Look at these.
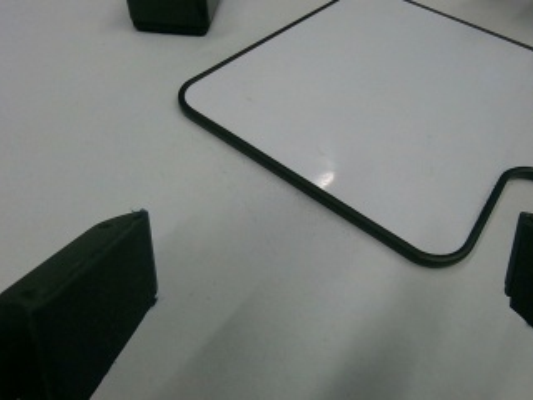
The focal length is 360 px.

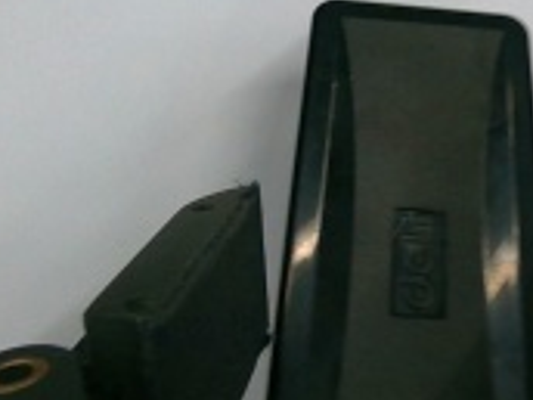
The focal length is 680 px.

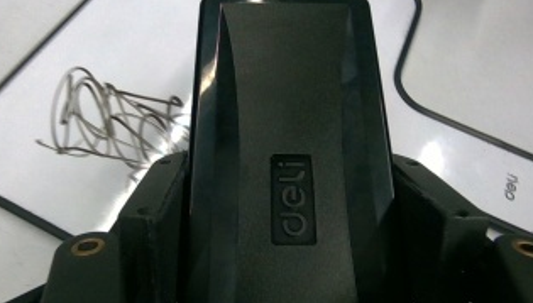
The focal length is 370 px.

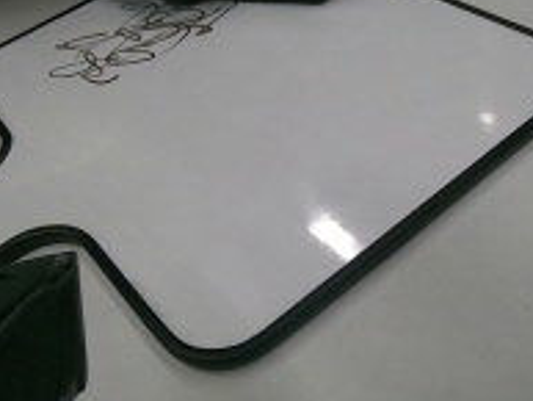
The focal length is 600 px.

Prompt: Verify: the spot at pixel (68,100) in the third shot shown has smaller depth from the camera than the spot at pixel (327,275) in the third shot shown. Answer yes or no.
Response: No.

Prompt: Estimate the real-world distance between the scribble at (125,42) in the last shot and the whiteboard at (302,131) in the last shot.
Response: 10.3 cm.

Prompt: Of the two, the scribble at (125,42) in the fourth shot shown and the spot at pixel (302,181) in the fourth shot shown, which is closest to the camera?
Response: The spot at pixel (302,181) in the fourth shot shown.

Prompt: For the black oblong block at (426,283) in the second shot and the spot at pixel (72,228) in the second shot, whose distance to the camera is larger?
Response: The spot at pixel (72,228) in the second shot.

